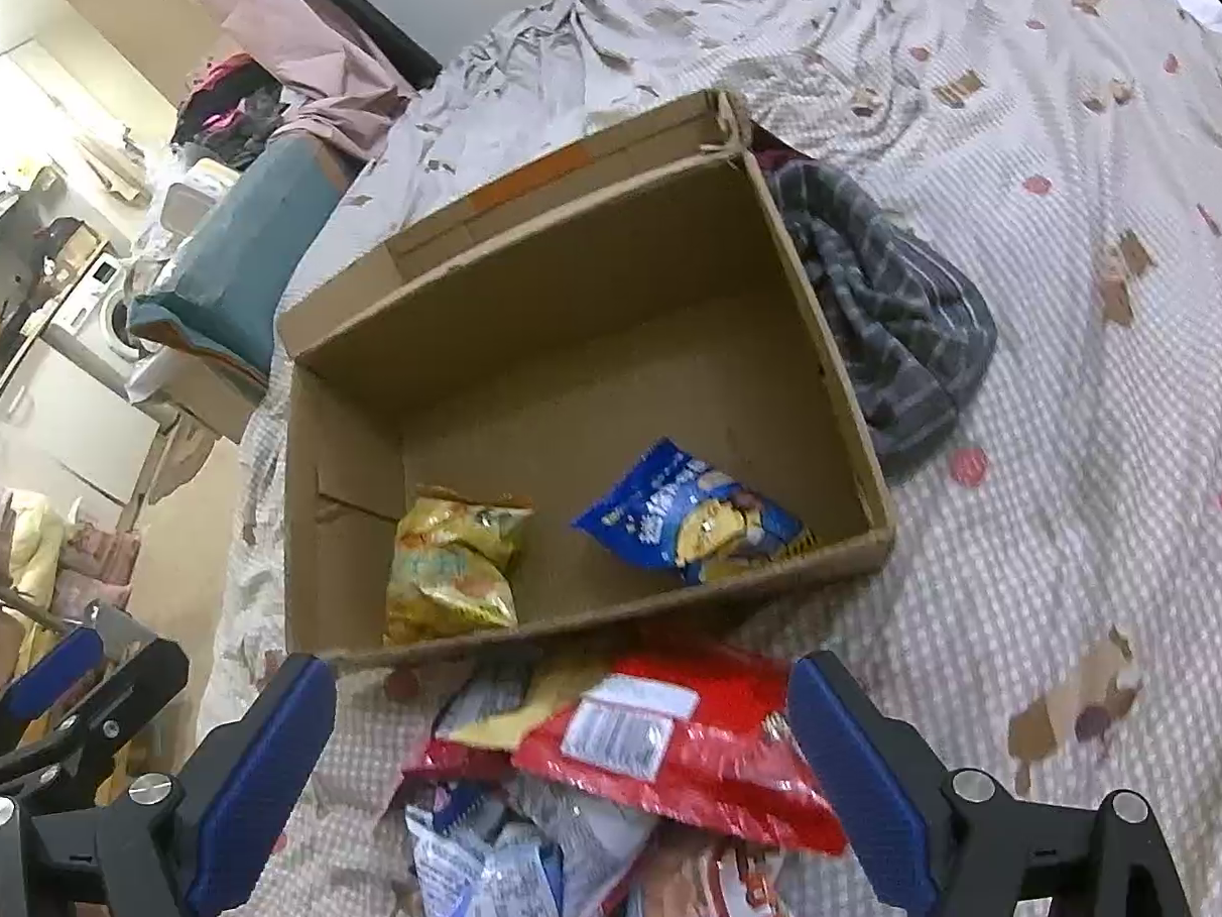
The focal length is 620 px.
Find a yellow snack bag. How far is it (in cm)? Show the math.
Pixel: (451, 567)
Edge pixels: (391, 563), (507, 577)
Size in the image = √((507 - 391)² + (577 - 563)²) = 117 px
Actual size ≈ 6.3 cm
Depth = focal length · actual size / size in the image = 620 · 6.3 / 117 = 33.4 cm
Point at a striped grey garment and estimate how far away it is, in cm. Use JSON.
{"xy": [889, 325], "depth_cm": 27.5}
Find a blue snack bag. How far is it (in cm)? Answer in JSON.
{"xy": [693, 517], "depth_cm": 28.3}
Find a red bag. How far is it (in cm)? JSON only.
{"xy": [688, 759], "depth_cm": 17.6}
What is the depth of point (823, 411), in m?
0.297
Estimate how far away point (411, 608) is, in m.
0.325
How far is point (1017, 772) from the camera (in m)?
0.171
